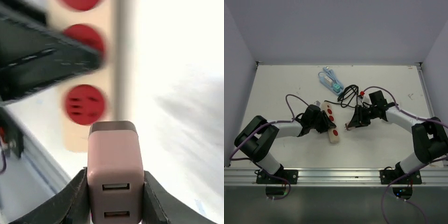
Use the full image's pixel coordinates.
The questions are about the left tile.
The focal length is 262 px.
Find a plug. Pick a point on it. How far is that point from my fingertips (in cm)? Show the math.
Where the fingertips would meet: at (116, 175), depth: about 14.9 cm
Plug: at (114, 179), depth: about 11.8 cm
Forward = object depth - fingertip depth = 11.8 - 14.9 = -3.1 cm
Right of the fingertips: about -0.1 cm
Down from the fingertips: about -0.2 cm
Straight-line distance = sqrt(forward^2 + right^2 + down^2) = sqrt((-3.1)^2 + (-0.1)^2 + (-0.2)^2) = 3.1 cm
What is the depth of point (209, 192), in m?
0.206
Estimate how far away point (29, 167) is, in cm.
48.7
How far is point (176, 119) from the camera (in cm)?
20.2
